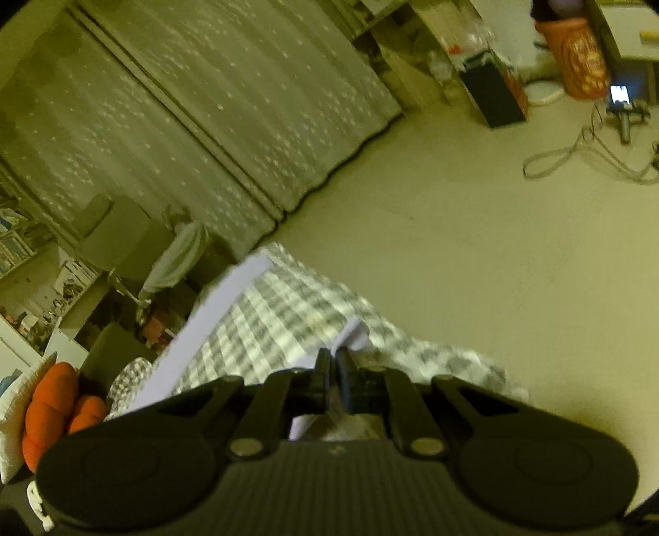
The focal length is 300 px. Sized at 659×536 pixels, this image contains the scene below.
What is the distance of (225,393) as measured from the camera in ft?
0.247

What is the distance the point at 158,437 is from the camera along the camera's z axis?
2.04 inches

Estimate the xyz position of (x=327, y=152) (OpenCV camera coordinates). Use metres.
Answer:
(-0.062, -0.877, 1.921)

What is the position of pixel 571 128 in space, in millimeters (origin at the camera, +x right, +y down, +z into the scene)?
(850, -560, 756)

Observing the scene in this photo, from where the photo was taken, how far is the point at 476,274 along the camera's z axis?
2.363ft

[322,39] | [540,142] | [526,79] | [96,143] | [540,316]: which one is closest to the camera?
[540,316]

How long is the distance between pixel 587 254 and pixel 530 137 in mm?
648

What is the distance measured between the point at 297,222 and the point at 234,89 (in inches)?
38.55

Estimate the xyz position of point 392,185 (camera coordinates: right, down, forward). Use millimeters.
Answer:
(260, -454, 1357)

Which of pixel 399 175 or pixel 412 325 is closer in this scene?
pixel 412 325

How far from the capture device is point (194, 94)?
1.504 m

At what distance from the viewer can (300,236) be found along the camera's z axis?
1.686 metres

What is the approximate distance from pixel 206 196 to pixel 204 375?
1738mm

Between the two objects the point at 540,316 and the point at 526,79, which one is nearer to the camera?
the point at 540,316

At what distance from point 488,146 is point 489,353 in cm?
89.6

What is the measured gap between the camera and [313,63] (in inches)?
65.39

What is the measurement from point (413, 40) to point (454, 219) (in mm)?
1633

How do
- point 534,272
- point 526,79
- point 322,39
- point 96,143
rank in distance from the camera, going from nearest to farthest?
point 534,272 < point 526,79 < point 96,143 < point 322,39

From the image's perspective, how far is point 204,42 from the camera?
1.379 metres

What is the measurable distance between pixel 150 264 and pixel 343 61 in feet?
6.053

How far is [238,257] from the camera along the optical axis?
6.529 feet

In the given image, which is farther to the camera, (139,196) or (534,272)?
(139,196)

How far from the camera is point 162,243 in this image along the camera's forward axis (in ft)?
5.557
